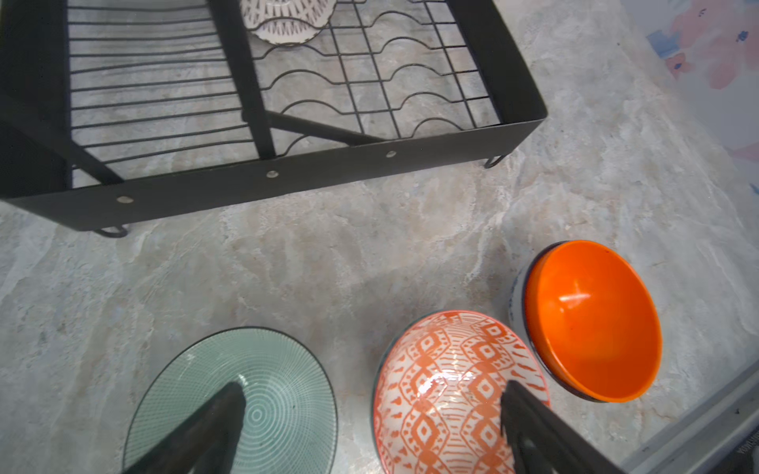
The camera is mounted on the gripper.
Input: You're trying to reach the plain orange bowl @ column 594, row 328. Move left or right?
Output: right
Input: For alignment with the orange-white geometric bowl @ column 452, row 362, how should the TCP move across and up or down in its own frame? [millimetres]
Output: 65 mm to the right and 90 mm down
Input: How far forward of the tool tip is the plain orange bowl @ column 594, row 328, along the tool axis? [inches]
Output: 4.5 in
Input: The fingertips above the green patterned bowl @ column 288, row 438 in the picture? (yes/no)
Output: yes
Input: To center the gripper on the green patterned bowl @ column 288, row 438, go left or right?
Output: left
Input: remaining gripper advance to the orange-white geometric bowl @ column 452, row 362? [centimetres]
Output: 8.9 cm
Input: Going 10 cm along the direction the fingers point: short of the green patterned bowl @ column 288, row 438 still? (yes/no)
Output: no
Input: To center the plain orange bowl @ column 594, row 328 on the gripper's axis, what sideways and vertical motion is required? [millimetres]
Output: 197 mm to the right and 81 mm down
